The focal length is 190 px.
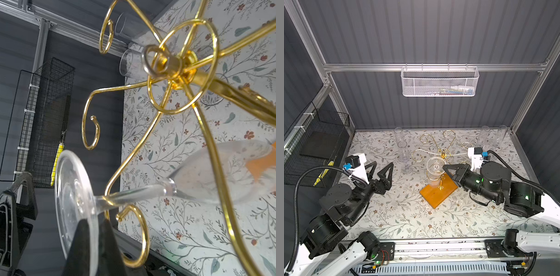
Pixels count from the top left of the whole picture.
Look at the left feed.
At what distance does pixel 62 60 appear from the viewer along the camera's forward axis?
716mm

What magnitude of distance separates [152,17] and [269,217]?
0.69 metres

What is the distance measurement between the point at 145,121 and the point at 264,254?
41.9cm

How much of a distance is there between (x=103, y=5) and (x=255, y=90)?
0.56m

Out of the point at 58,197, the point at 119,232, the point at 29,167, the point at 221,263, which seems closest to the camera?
the point at 58,197

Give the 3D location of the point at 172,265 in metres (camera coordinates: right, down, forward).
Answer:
(0.075, 0.290, 0.522)

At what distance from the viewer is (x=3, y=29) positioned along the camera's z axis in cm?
58.7

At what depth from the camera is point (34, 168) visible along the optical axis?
58.9 centimetres

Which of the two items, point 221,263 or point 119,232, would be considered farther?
point 119,232

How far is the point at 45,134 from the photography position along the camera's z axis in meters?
0.61

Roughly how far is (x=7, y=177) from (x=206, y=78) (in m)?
0.66

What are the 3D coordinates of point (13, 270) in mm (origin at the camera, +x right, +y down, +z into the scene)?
(-151, 151, 213)

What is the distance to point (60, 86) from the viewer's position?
685 mm

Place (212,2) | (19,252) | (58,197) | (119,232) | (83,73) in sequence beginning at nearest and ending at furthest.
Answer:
1. (58,197)
2. (19,252)
3. (212,2)
4. (119,232)
5. (83,73)

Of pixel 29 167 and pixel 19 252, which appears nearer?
pixel 19 252

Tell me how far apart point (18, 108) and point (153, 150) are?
483mm

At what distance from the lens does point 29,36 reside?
2.108ft

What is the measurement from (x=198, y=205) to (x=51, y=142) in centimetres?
45.1

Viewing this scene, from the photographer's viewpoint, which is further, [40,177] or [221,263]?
[40,177]

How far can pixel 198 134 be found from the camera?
0.51 m

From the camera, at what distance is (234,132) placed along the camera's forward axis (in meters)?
0.44

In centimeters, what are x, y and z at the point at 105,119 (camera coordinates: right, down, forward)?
(-14.7, -7.3, 80.6)

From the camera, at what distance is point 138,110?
72.1 centimetres
